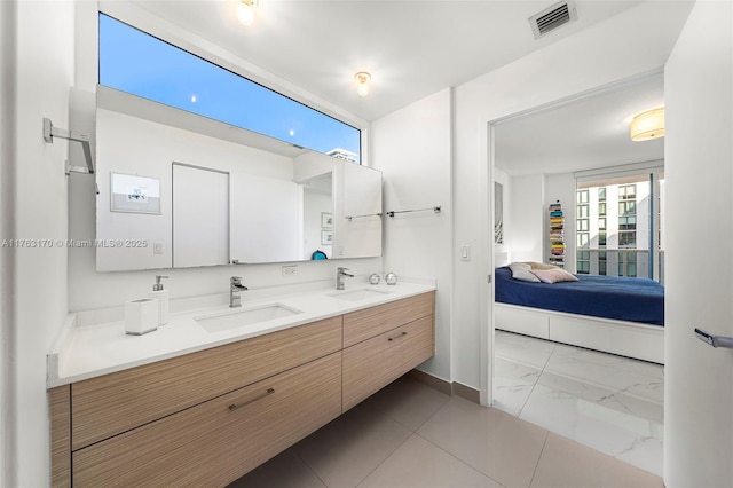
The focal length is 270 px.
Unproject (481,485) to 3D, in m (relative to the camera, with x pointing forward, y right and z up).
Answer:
(1.32, 0.56, -1.17)

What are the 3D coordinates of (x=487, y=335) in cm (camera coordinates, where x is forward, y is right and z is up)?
(194, 86, -65)

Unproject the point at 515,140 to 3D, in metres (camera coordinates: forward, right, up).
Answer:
(3.48, 1.91, 1.32)

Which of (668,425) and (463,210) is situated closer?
(668,425)

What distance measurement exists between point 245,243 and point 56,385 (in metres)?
1.03

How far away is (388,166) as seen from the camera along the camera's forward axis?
249 centimetres

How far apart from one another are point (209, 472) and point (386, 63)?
2331mm

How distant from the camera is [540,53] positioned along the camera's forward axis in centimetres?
170

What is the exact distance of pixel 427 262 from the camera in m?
2.23

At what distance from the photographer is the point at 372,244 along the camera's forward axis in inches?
96.8

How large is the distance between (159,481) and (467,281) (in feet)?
6.27

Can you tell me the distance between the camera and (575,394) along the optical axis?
209 centimetres

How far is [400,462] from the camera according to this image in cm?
146

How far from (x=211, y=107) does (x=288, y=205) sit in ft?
2.41

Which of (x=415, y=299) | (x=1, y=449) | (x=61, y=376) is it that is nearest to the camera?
(x=1, y=449)

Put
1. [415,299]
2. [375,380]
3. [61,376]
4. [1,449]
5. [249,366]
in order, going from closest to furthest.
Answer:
1. [1,449]
2. [61,376]
3. [249,366]
4. [375,380]
5. [415,299]

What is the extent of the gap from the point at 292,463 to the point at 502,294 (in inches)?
121

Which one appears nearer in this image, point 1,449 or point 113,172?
point 1,449

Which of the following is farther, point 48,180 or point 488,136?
point 488,136

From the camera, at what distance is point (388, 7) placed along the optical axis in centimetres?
141

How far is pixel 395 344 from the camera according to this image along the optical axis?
5.97 feet

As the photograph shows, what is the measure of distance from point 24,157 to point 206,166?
1023 mm

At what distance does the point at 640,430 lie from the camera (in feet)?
5.57
